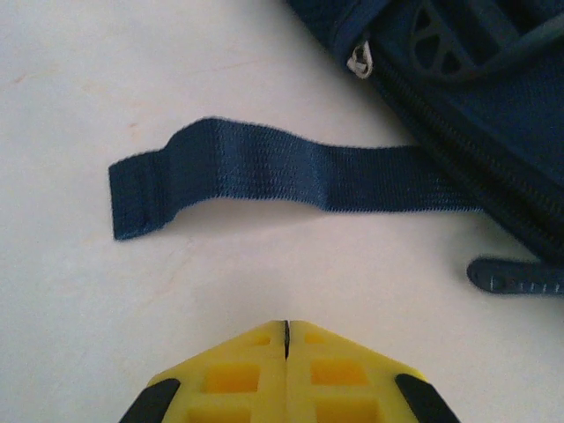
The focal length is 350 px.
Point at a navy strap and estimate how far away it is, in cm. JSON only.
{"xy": [218, 158], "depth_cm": 9.4}
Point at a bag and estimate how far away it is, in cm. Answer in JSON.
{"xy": [469, 70], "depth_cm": 9.5}
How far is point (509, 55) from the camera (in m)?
0.09
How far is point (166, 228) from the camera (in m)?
0.11
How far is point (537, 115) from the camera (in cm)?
9.0
